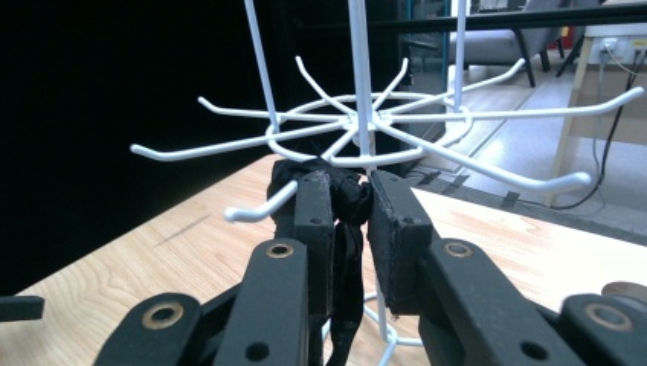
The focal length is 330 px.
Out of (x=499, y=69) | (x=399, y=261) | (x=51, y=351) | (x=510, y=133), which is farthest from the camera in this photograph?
(x=499, y=69)

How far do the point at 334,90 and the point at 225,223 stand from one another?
41.13 inches

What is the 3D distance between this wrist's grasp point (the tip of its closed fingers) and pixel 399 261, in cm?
3.8

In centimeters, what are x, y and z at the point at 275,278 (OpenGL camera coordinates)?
(-0.9, -1.8, -6.2)

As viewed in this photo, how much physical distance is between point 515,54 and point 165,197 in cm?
285.2

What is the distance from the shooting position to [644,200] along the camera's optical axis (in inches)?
53.26

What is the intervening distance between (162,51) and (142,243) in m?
0.749

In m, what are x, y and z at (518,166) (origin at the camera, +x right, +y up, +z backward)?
(1.008, 0.081, -1.702)

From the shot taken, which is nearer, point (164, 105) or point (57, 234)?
point (57, 234)

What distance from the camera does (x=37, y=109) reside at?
2.487ft

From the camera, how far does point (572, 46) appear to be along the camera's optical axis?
129.21 inches

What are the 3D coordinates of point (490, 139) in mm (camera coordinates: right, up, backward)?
(1025, 264, -2018)

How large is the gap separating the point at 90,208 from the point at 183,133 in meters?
0.357

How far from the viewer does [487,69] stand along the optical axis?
335.7 cm

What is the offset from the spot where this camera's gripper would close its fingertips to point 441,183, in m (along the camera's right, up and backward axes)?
(0.593, 0.001, -1.564)

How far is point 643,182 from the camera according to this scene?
145.6 centimetres

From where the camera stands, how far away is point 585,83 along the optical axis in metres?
1.114

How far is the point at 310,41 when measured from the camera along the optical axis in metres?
1.339

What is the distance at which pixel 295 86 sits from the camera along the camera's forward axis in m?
1.404

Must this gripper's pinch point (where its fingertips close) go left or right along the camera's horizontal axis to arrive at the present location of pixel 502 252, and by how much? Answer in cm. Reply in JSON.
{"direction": "right", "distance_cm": 18.1}

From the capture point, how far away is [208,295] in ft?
1.157

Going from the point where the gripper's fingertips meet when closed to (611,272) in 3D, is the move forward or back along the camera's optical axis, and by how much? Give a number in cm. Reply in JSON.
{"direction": "forward", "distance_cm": 19.6}

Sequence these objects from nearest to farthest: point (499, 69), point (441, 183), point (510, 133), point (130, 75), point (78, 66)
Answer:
point (78, 66), point (130, 75), point (441, 183), point (510, 133), point (499, 69)

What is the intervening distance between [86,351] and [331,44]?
1.241m

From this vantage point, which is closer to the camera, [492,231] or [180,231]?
[492,231]

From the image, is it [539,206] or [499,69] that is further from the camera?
[499,69]

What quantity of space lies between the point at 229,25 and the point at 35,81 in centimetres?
62.6
